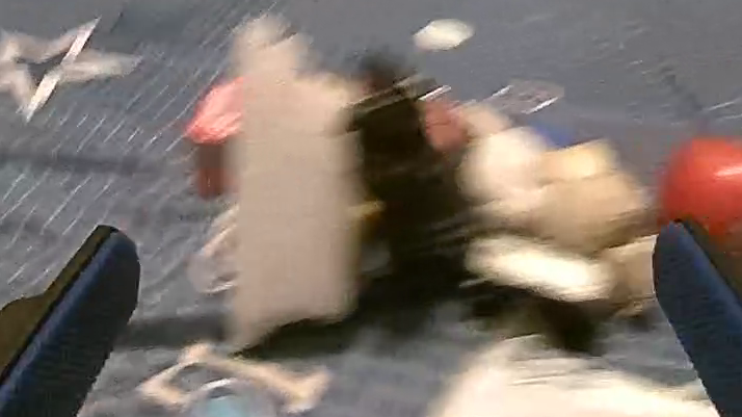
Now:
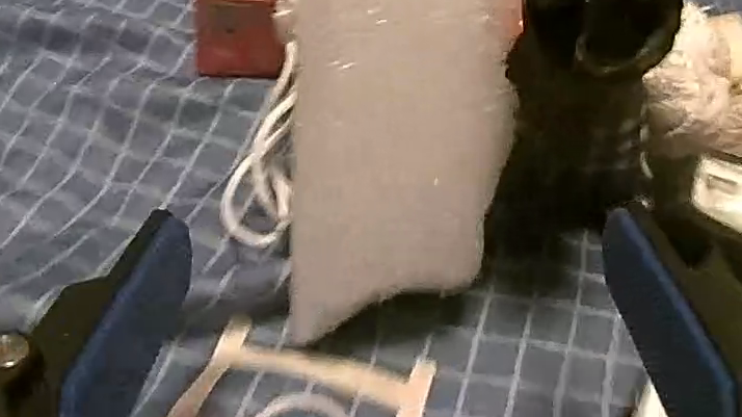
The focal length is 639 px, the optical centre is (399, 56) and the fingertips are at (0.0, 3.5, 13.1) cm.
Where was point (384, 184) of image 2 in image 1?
[276, 243]
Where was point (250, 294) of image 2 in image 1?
[208, 319]
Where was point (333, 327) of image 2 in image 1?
[257, 340]
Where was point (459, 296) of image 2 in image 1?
[342, 327]
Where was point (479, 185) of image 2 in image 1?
[339, 248]
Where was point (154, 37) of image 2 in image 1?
[171, 166]
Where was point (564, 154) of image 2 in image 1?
[404, 241]
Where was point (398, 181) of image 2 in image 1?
[289, 247]
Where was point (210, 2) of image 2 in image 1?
[208, 142]
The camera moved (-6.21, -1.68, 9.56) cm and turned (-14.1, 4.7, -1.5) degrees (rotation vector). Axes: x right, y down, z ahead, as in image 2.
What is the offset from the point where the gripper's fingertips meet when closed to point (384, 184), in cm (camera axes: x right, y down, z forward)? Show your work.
Match in image 1: (276, 243)
Lens distortion: small
Corrected for the turn = (276, 243) rotated by (14.1, -4.7, 1.5) degrees = (224, 79)
Disparity in x = 224 − 384 = -160 px
Pixels from centre = 224 − 399 = -175 px
Depth = (focal length × move right − pixels from centre × move ahead) / disparity = (639 × (-6.21) − (-175) × 9.56) / (-160) = (-3968.19 − (-1673)) / (-160) = -2295.19 / (-160) = 14.3 cm
Right of the camera = (x − centre x) × depth / focal length = (384 − 399) × 14.3 / 639 = -0.3 cm
Down from the camera = (y − centre y) × depth / focal length = (184 − 56) × 14.3 / 639 = 2.9 cm
From the fingertips = (right, down, depth) − fingertips = (-0.3, 2.9, 14.3) − (0.0, 3.5, 13.1) = (-0.3, -0.6, 1.2) cm
If I closed now, would that point be between the fingertips? maybe
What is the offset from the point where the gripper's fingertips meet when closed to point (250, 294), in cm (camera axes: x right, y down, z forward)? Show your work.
Match in image 1: (208, 319)
Lens distortion: too large to triangulate
Depth by eye ≈ 15.6 cm
Right of the camera ≈ -3.9 cm
Down from the camera ≈ 6.3 cm
From the fingertips = (right, down, depth) − fingertips = (-3.9, 6.3, 15.6) − (0.0, 3.5, 13.1) = (-3.9, 2.8, 2.5) cm
If I closed now, would that point be between the fingertips? no
